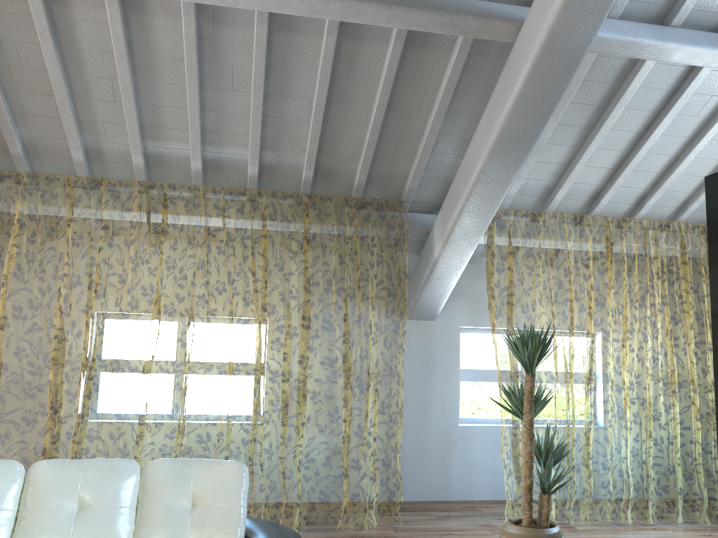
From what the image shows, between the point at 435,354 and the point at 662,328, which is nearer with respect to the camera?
the point at 435,354

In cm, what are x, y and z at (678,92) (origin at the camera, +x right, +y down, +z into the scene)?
(228, -126, 444)

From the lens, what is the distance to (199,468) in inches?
112

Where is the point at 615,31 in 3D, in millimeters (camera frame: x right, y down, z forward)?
(1552, -1441, 3765)

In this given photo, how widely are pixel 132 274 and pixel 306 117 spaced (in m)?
7.01

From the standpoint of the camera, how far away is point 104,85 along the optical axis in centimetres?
416

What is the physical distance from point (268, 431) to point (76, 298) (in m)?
3.93

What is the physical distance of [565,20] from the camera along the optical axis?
10.7 ft

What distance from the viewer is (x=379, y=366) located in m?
10.4

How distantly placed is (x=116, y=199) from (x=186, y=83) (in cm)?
706

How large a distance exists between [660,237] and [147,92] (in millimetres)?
10536

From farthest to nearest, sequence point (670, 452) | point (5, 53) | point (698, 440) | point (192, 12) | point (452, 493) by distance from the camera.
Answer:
point (698, 440) → point (670, 452) → point (452, 493) → point (5, 53) → point (192, 12)

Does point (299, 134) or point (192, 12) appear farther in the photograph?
point (299, 134)

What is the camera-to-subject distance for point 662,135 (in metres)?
4.82

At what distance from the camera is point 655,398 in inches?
451

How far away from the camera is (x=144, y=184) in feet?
34.8

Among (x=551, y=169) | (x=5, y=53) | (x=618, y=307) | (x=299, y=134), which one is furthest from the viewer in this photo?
(x=618, y=307)

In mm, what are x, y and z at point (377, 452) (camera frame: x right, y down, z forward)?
(295, 2915, 9887)

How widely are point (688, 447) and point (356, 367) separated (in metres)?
6.41

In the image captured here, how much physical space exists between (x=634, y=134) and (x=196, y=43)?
3288 millimetres

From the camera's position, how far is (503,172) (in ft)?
13.9

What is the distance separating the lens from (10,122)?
430 cm

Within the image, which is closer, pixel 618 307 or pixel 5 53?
pixel 5 53
